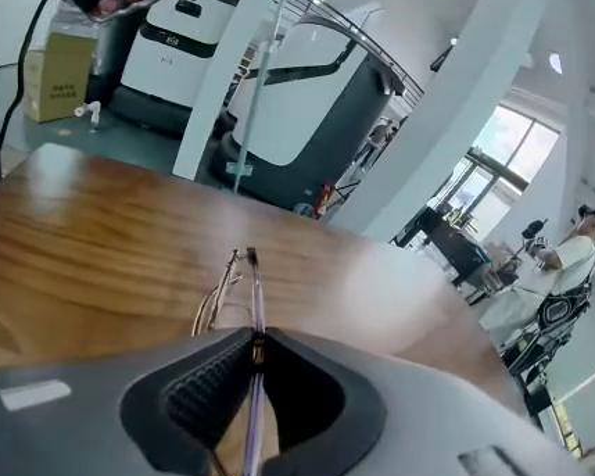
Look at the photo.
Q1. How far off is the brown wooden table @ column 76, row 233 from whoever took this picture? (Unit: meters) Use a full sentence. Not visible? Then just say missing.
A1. Relative to the camera, the brown wooden table @ column 76, row 233 sits at a depth of 0.111 m.

